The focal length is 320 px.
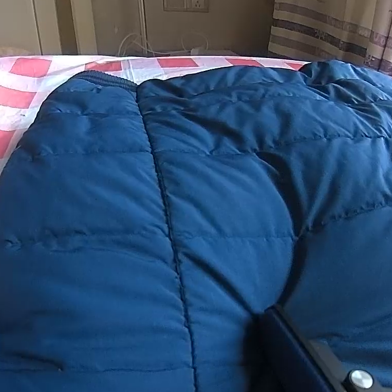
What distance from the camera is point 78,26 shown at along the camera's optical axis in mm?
947

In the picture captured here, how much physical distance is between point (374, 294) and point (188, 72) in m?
0.386

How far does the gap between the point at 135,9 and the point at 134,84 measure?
3.191 feet

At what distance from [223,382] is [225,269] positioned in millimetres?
42

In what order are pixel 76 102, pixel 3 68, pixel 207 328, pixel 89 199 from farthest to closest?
pixel 3 68, pixel 76 102, pixel 89 199, pixel 207 328

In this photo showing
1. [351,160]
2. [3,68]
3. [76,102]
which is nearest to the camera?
[351,160]

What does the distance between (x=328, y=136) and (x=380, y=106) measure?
0.080 meters

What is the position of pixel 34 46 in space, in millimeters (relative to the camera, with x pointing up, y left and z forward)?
(557, 540, 943)

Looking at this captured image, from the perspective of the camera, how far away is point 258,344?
109 millimetres

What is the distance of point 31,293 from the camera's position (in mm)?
102

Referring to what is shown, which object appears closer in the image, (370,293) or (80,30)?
(370,293)

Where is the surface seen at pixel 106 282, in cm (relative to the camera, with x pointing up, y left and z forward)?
(-3.1, 3.1, 10.8)

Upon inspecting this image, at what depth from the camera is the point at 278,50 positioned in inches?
37.92

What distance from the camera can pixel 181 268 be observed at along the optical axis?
0.117 metres

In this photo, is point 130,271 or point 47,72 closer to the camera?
point 130,271

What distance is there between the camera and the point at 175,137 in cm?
17.1

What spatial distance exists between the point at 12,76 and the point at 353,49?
0.848 metres

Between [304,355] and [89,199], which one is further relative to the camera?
[89,199]

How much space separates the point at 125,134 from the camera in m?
0.171

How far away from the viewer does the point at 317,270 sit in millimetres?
126

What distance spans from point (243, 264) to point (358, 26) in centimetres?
89.8

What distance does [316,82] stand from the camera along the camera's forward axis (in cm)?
25.1

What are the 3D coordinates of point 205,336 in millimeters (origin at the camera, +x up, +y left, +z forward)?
(-49, -5, 105)
